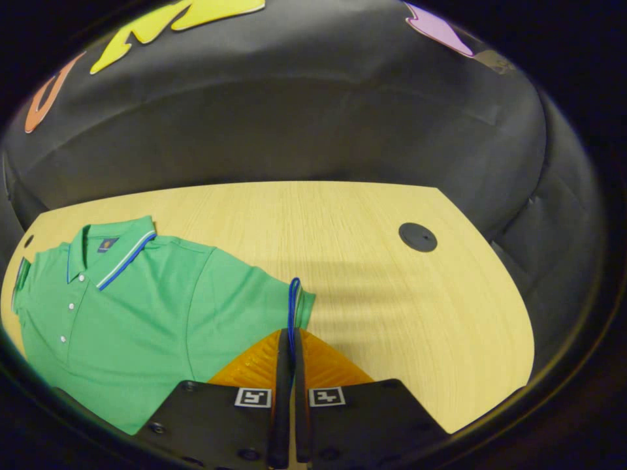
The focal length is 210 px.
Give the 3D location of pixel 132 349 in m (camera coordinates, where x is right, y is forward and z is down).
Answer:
(-0.140, 0.095, 0.105)

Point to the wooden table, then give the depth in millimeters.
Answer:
[365,274], 194 millimeters

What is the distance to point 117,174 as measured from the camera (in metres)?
0.25

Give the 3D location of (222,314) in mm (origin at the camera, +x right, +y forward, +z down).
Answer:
(-72, 147, 73)

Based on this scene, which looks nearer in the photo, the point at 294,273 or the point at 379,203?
the point at 294,273

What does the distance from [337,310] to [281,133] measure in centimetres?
27.2

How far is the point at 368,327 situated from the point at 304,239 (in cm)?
12.1

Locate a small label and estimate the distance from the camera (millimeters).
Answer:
[108,245], 177 millimeters

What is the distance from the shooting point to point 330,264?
201 millimetres

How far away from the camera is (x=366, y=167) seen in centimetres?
33.6

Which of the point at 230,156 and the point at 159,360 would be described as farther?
the point at 230,156

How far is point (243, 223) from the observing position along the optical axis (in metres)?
0.24

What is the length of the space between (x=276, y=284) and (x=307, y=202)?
14.6cm

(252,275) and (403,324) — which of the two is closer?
(403,324)

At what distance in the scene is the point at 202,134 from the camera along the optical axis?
0.25 meters

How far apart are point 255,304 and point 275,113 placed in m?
0.27

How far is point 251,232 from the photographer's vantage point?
0.23 metres

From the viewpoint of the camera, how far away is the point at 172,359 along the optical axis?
4.00 inches

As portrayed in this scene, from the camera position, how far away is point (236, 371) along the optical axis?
7.7 centimetres

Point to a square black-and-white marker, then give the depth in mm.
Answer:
(253, 397), 54 mm
